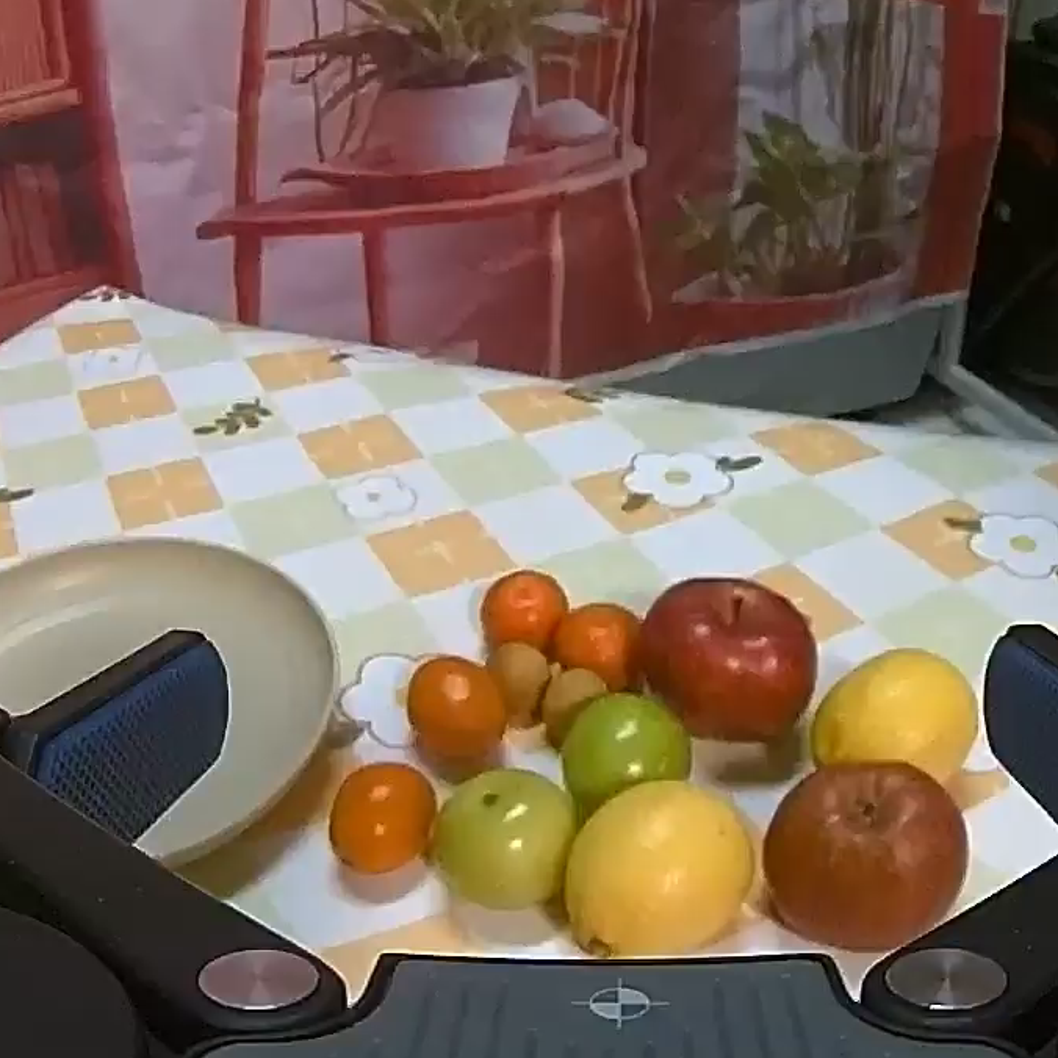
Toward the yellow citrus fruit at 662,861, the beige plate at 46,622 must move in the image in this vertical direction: down.
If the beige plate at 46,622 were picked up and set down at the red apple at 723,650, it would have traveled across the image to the right.
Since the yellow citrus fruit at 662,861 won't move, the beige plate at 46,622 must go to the right in the image to meet it.
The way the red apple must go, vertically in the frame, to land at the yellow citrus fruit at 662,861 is down.
